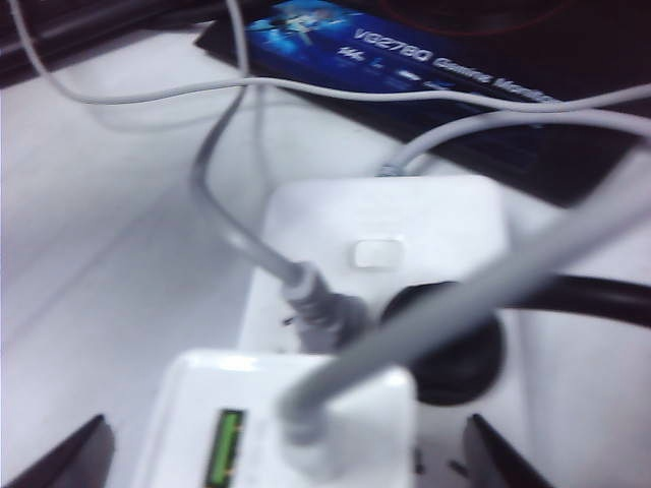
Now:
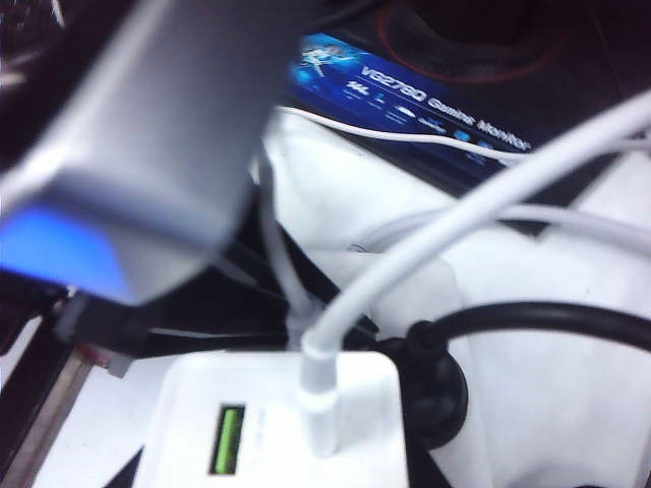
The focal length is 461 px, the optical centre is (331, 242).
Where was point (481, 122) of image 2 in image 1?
[500, 80]
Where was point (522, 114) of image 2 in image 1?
[546, 66]
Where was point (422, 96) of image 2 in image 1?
[427, 55]
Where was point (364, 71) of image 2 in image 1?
[358, 34]
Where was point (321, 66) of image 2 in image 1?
[309, 33]
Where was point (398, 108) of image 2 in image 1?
[399, 72]
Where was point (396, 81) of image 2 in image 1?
[395, 42]
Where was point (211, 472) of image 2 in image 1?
moved
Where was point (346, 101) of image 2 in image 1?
[339, 69]
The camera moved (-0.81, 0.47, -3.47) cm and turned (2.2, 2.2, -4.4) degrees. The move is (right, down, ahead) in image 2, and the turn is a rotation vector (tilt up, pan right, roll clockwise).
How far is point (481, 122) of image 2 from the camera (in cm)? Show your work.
Match in image 1: (500, 80)
Lens distortion: small
With the camera's turn undone = (500, 80) rotated by (-2.2, -2.2, 4.4) degrees = (489, 114)
Shift in x = 489 - 481 = 8 px, too small to triangulate
Depth by eye ~ 27.4 cm
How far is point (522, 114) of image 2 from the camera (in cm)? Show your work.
Match in image 1: (546, 66)
Lens distortion: small
With the camera's turn undone = (546, 66) rotated by (-2.2, -2.2, 4.4) degrees = (534, 105)
Shift in x = 534 - 522 = 12 px
Pixels from centre = 534 - 331 = 203 px
Depth = (focal length * move right - pixels from centre * move ahead) / shift = (461 * (-0.81) - 203 * (-3.47)) / 12 = (-373.41 - (-704.41)) / 12 = 331 / 12 = 27.6 cm
